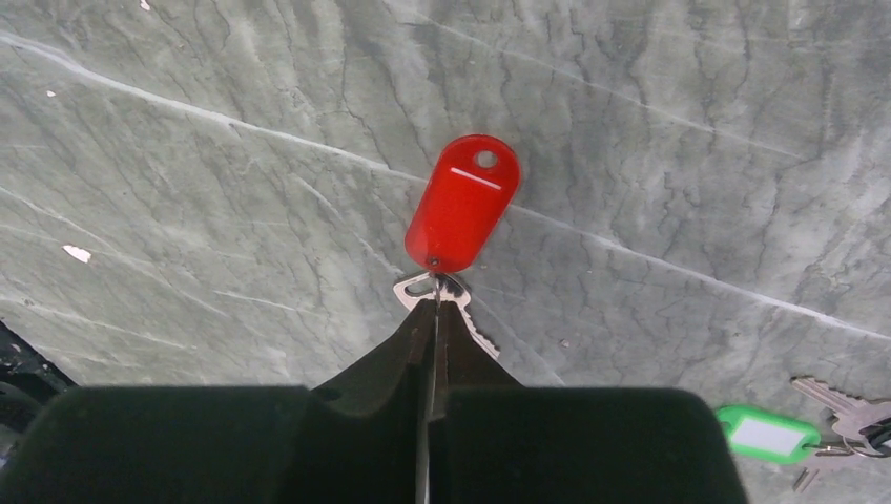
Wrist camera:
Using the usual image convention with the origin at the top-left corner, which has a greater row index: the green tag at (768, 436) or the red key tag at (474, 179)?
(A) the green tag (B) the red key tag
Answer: (A) the green tag
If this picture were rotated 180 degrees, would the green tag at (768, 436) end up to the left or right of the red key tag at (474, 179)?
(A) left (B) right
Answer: (A) left
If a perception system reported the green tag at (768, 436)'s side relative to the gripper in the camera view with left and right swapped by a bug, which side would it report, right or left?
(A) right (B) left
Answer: (B) left
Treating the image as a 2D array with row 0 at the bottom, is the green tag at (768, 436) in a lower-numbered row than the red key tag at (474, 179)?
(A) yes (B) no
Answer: (A) yes
